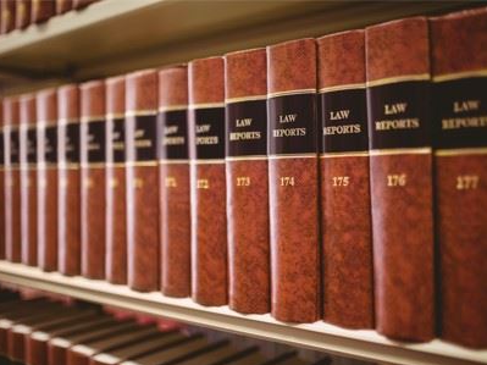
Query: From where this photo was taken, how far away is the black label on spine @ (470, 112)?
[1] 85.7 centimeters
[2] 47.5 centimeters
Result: [2] 47.5 centimeters
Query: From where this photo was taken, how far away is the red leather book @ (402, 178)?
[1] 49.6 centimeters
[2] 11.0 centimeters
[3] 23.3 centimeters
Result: [1] 49.6 centimeters
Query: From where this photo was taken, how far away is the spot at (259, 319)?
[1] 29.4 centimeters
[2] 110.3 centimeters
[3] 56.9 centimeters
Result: [3] 56.9 centimeters
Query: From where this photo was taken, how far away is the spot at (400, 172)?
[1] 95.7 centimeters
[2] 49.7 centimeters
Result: [2] 49.7 centimeters
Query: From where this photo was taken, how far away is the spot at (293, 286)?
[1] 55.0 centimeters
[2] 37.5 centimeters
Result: [1] 55.0 centimeters
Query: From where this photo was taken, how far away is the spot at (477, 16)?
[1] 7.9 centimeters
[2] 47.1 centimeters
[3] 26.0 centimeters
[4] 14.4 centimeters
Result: [2] 47.1 centimeters
